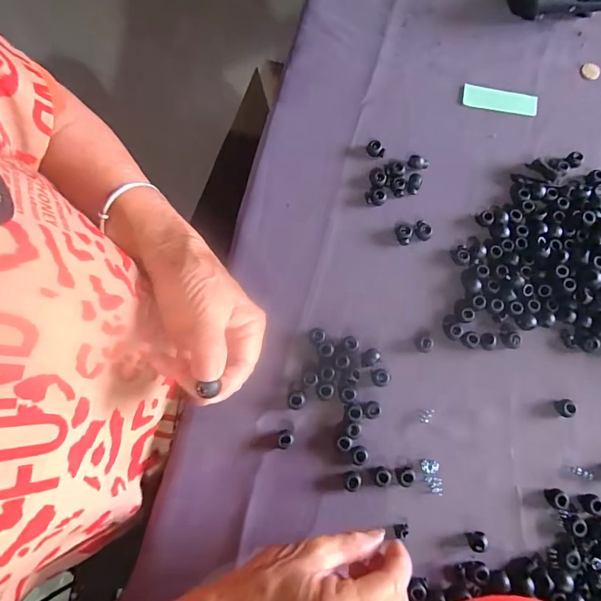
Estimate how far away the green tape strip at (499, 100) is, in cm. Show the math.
Edge pixels: (461, 94), (537, 107)
Actual size ≈ 8.3 cm
Size in pixels = sqrt((537 - 461)^2 + (107 - 94)^2) = 77 px
Focal length ≈ 380 px
Distance from the camera = focal length * actual size / size in pixels = 380 * 8.3 / 77 = 41.0 cm
